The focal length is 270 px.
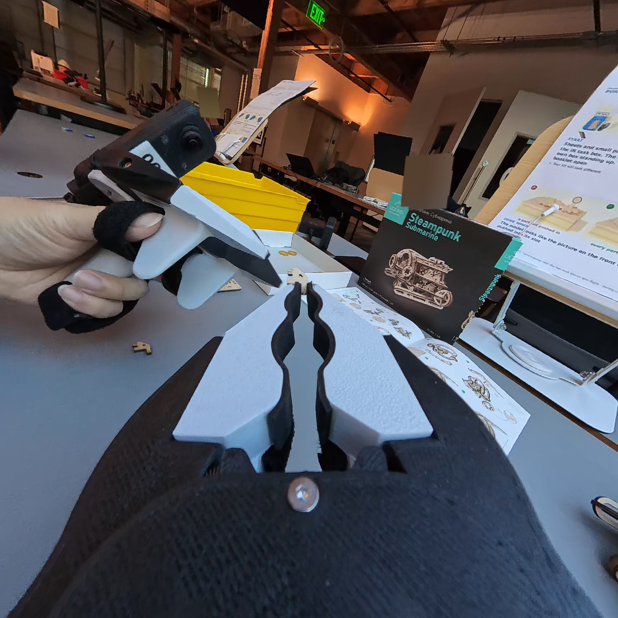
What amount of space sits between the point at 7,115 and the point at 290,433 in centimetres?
200.4

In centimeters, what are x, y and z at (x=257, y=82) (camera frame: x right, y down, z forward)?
(-85.4, -381.7, 450.4)

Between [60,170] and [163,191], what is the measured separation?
2.290ft

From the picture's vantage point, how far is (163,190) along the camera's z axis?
154mm

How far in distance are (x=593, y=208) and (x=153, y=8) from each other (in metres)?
7.819

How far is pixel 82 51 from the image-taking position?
4769 mm

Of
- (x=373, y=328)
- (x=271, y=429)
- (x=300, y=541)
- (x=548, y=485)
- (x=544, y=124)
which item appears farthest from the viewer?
(x=544, y=124)

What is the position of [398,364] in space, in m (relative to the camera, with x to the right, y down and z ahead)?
(0.028, 0.017, 0.084)

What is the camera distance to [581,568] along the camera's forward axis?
0.185 metres

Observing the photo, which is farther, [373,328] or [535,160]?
[535,160]

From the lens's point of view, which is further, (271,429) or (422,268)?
(422,268)

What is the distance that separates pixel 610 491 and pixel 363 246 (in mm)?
3692

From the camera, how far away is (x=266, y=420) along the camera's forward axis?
0.069 meters

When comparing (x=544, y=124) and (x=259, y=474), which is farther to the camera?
(x=544, y=124)

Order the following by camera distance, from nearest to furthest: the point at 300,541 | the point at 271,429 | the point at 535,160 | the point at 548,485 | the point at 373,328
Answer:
the point at 300,541
the point at 271,429
the point at 373,328
the point at 548,485
the point at 535,160

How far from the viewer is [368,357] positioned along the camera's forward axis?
3.40 inches

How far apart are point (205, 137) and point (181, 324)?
0.574 ft

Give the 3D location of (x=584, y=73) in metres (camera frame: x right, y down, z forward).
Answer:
(3.079, -2.628, 2.997)

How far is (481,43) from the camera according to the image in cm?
356.4

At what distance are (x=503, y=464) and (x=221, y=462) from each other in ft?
0.201

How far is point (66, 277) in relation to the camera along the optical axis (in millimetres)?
186

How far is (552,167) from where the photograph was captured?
0.376 meters

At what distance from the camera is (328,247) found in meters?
0.655
